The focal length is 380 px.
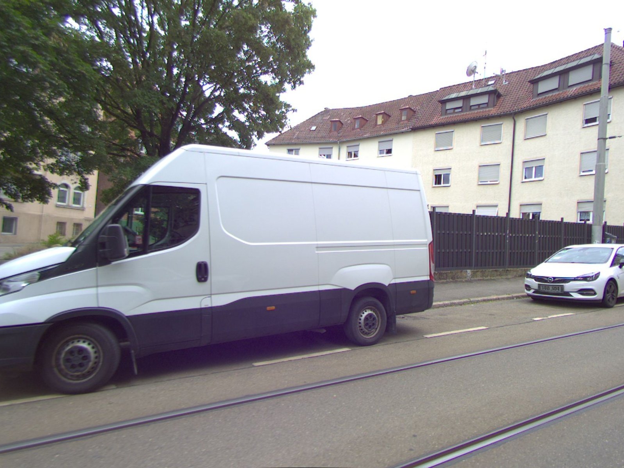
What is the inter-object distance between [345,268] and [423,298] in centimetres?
161

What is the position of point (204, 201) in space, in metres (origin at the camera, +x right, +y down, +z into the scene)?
(-1.23, -0.36, 4.35)

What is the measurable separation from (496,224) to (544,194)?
1378 cm

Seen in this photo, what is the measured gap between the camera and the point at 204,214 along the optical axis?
4.35 meters

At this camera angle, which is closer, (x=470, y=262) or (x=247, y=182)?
(x=247, y=182)

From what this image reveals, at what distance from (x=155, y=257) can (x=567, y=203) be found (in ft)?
85.4

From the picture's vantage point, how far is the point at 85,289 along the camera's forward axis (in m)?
3.66

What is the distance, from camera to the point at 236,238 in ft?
14.8

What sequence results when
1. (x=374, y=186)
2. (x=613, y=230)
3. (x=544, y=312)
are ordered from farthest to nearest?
(x=613, y=230) → (x=544, y=312) → (x=374, y=186)

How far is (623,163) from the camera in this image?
21.2m

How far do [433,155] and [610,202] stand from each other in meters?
12.2

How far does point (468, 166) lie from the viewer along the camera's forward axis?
94.2 ft

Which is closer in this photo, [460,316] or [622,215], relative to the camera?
[460,316]

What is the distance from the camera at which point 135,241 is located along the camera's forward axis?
3.83 meters

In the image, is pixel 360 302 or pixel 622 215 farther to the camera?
pixel 622 215

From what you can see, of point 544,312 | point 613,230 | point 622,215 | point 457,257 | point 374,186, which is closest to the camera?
point 374,186

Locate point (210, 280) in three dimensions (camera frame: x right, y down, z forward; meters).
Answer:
(-1.15, 0.50, 4.31)

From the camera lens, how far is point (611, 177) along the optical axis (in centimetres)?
2166

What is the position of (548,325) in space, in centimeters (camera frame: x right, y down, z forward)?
(407, 152, 666)

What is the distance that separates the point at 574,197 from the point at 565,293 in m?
17.6

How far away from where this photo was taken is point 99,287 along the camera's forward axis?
373 cm

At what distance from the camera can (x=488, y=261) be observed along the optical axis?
45.0ft

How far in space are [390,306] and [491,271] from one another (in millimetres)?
9473
